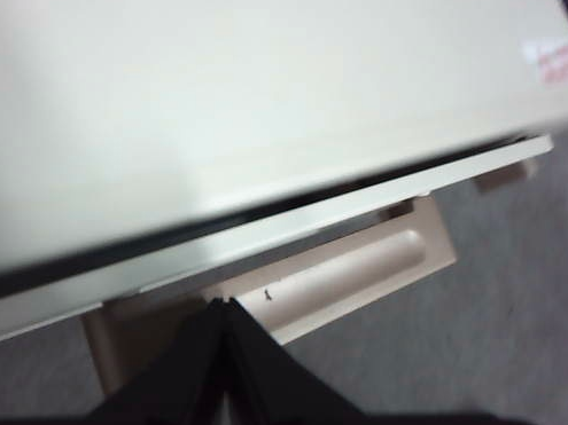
1. What forward distance along the gripper's pointing direction separates the fingertips from the beige handle at <352, 280>?
3.3 centimeters
2. Camera view: the beige handle at <352, 280> left or right of the gripper?
right
